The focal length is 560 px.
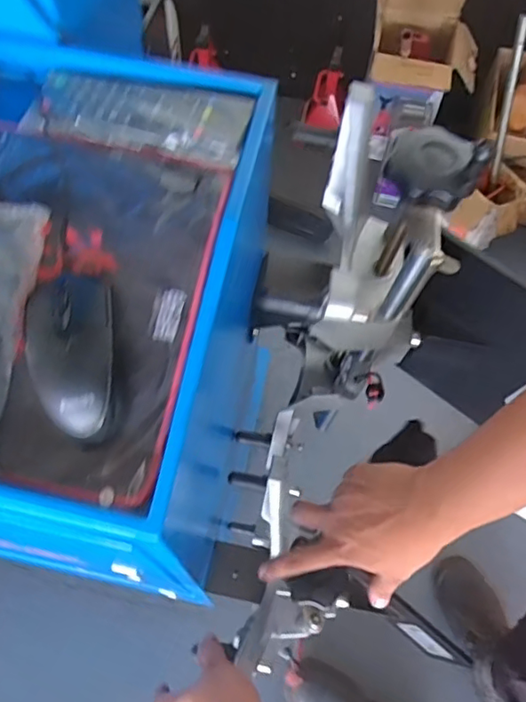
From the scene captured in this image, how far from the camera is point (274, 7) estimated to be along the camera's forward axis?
62.28 inches

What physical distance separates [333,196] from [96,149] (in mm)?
234

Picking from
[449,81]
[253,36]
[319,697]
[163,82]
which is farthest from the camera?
[253,36]

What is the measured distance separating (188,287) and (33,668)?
3.560 ft

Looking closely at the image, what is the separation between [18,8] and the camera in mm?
413

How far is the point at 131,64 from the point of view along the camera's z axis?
0.431 m

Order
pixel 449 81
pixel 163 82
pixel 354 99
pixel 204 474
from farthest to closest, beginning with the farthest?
pixel 449 81 > pixel 204 474 > pixel 354 99 > pixel 163 82

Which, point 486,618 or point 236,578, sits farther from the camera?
point 486,618

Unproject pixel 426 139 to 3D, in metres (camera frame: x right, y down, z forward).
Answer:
(0.123, -0.160, 0.423)

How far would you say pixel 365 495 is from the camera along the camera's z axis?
0.468 metres

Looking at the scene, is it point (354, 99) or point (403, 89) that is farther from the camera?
point (403, 89)

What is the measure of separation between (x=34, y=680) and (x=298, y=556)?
918 millimetres

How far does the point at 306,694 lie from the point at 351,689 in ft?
0.286

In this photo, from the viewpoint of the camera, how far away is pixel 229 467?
0.691 metres

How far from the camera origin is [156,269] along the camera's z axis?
392mm

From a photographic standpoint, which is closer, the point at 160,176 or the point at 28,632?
the point at 160,176

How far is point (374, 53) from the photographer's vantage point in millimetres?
1431

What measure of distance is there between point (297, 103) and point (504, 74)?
590 mm

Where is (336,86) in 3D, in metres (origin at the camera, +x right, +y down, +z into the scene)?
(0.213, -0.768, 1.627)

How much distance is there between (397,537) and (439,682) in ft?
2.693

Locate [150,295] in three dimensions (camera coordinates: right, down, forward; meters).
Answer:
(-0.078, -0.038, 0.387)

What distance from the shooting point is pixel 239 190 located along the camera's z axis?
38.4 centimetres

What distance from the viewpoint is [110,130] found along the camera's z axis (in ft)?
1.364
